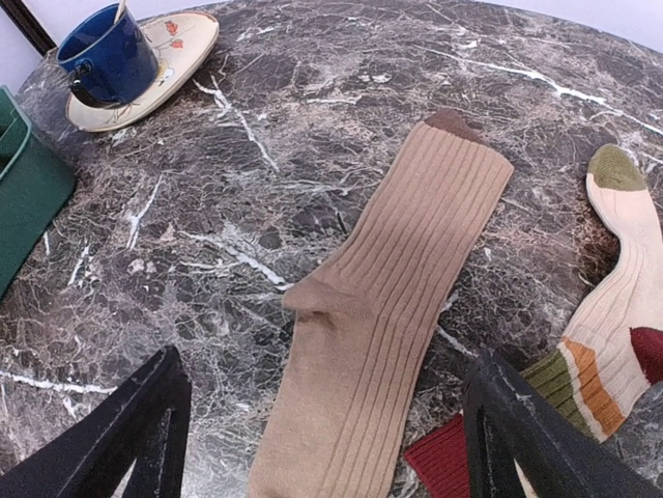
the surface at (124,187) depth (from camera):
285 millimetres.
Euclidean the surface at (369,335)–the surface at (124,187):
246 millimetres.
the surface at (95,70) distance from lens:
258 millimetres.
